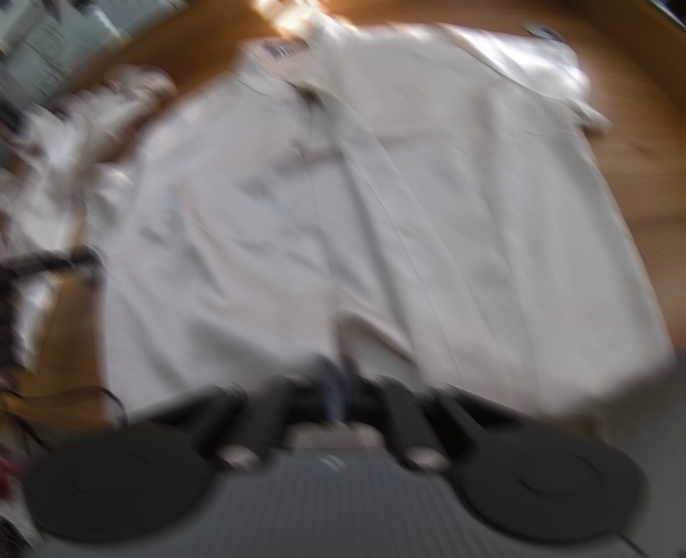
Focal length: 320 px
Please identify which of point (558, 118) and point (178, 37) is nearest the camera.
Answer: point (558, 118)
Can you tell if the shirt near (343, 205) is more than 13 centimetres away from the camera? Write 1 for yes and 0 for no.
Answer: 1
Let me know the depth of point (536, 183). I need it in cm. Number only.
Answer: 20.9
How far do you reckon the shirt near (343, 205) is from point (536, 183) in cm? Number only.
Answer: 16.1
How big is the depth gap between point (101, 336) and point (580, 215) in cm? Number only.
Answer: 8.4
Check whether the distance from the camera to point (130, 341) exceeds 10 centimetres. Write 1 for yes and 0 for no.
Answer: 1
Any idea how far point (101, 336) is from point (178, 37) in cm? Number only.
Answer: 50.6
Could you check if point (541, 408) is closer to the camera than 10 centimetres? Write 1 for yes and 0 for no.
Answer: 0
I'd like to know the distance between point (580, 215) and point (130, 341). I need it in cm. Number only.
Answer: 40.8
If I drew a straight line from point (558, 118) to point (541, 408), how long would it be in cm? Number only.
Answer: 25.7
